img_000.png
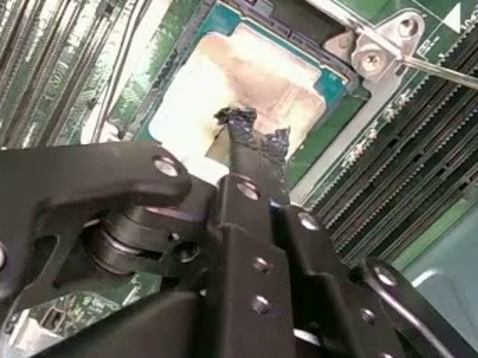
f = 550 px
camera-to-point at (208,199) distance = 12.2 cm
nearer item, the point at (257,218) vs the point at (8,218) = The point at (8,218)
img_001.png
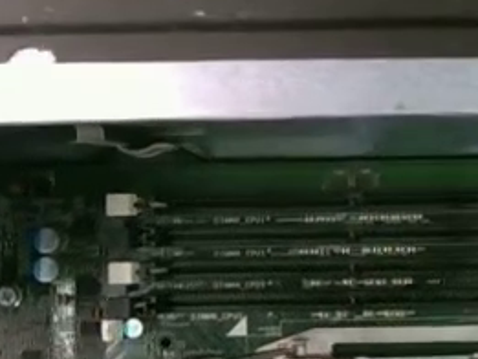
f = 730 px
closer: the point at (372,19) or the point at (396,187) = The point at (372,19)
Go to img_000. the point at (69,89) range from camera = 16.6 cm
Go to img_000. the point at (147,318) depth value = 7.7 cm
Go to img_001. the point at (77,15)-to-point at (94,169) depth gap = 15.5 cm
